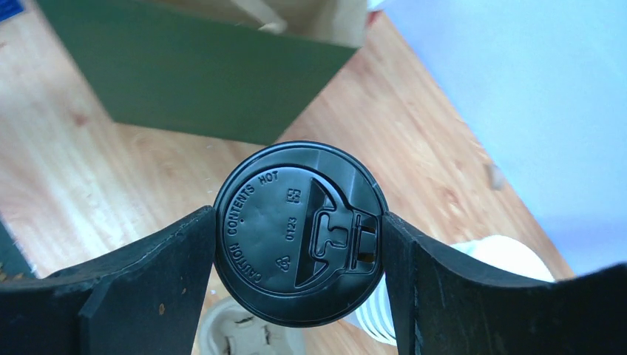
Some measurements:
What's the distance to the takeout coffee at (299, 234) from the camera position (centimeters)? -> 14.1
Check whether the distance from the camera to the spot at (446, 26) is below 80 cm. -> yes
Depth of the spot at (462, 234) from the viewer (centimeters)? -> 56.1
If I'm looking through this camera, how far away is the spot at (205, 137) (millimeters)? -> 452
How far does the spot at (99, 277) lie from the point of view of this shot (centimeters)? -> 6.7
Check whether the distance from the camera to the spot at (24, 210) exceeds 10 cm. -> yes
